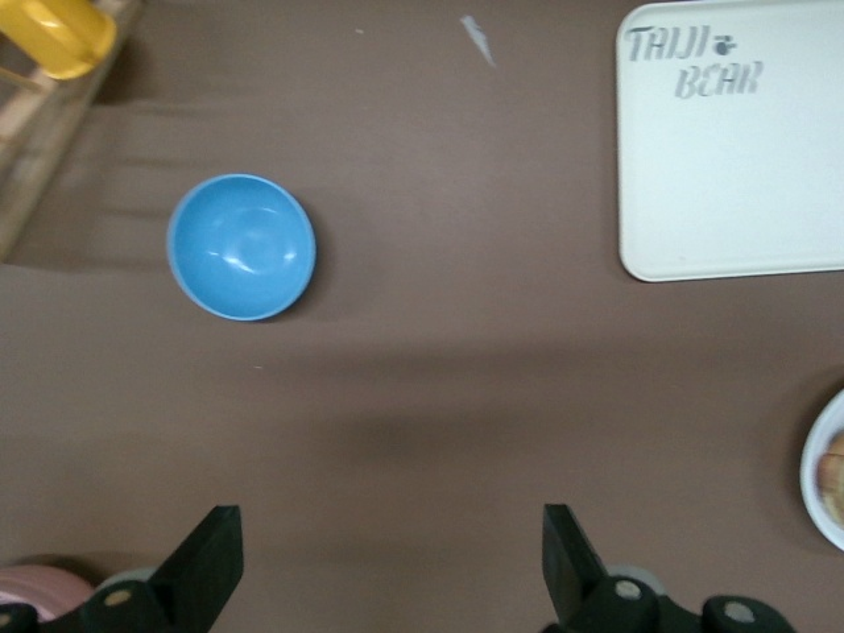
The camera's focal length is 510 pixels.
Question: If the gripper were to line up with the blue bowl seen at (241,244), would it shift left or right? Tell me briefly.
Answer: Left, judging by the image.

Question: After a 69 cm push forward along its pointing axis, is the end effector still shy of the blue bowl?
Answer: No.

